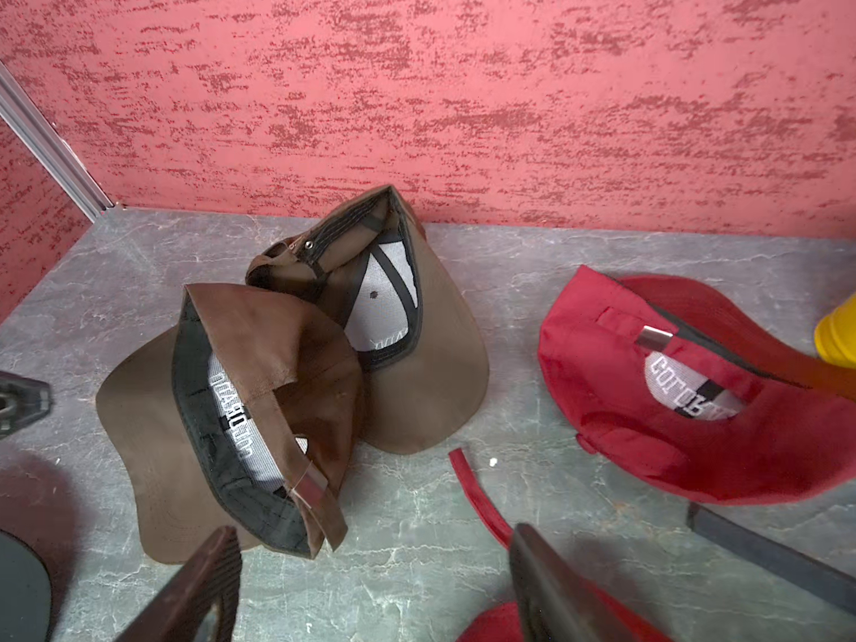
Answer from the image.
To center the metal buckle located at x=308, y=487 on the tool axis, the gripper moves 1.6in left and 3.7in down.
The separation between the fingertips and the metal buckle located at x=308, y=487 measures 5.7in.
